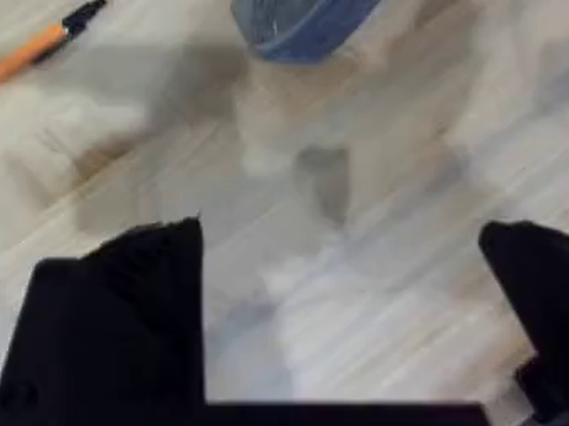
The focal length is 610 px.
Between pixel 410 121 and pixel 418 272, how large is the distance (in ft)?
0.379

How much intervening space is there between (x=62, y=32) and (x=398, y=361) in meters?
0.347

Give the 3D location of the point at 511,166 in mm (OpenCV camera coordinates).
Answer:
(172, -36, 497)

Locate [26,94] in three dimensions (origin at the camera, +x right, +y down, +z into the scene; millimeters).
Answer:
(-173, -79, 390)

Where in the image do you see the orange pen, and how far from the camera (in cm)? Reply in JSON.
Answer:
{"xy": [0, 71], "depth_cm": 38.1}

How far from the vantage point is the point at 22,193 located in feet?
1.305

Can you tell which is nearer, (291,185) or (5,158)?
(5,158)

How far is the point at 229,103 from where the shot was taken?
42.9cm

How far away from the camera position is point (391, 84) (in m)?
0.461

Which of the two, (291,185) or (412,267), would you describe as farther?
(412,267)

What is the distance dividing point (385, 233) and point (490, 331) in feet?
0.397

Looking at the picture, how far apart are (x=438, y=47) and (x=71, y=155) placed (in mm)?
279

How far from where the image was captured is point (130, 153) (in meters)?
0.414

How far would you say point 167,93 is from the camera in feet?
1.365

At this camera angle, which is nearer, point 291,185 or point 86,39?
point 86,39

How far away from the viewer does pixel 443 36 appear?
1.532 feet

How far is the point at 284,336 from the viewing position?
46.4 cm

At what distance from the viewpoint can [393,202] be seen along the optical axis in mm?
474
